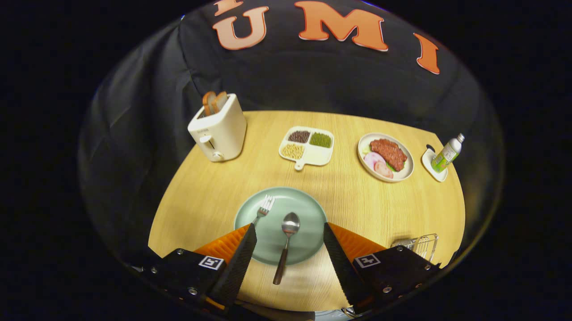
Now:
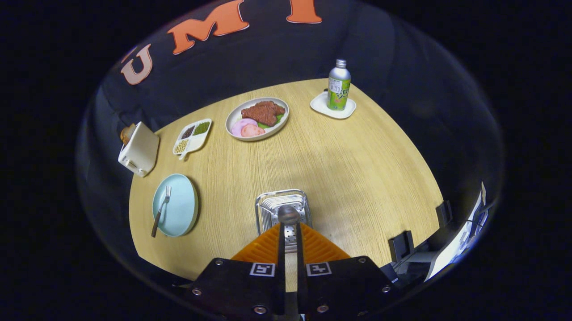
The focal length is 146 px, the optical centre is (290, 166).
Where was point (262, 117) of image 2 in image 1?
[392, 159]
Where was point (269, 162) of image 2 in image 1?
[395, 207]
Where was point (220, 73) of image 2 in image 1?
[344, 86]
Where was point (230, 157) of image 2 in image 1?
[361, 190]
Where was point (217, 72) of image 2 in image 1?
[342, 84]
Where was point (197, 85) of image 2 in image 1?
[312, 86]
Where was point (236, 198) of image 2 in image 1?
[363, 234]
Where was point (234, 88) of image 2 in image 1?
[348, 107]
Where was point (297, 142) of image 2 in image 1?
[414, 194]
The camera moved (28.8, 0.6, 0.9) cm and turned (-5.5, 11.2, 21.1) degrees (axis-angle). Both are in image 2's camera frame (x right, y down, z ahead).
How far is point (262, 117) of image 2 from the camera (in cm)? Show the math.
In image 1: (392, 159)
Lens distortion: too large to triangulate
Depth ≈ 40.7 cm
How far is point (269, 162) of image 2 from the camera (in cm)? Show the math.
In image 1: (395, 207)
Lens distortion: too large to triangulate
Depth ≈ 35.1 cm
